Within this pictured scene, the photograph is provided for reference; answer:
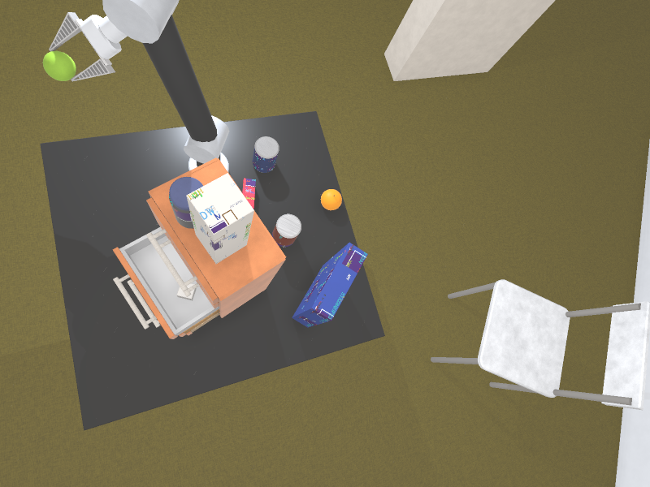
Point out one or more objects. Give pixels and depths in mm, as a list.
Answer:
- can (287, 230): 1139 mm
- box (330, 286): 945 mm

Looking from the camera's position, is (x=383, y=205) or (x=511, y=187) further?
(x=511, y=187)

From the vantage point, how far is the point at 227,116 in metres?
2.27

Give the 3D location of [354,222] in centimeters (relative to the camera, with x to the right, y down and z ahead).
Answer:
(17.2, -12.0, 228.5)

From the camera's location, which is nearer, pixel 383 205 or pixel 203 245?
pixel 203 245

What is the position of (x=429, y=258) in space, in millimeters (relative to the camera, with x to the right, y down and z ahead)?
(620, 89, 2342)

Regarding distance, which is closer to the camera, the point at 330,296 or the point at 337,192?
the point at 330,296

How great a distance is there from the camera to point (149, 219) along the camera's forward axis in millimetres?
1161

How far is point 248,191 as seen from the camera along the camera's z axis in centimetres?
120.4

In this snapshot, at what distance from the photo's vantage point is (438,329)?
2.24m

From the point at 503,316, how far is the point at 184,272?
4.856 ft

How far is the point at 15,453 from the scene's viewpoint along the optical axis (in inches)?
64.50

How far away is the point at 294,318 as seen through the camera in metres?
1.17

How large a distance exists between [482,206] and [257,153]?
1812 mm

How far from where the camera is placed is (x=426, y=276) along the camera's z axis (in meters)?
2.31

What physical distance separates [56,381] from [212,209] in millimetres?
1673

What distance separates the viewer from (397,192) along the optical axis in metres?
2.41

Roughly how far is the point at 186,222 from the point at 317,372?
4.843 ft
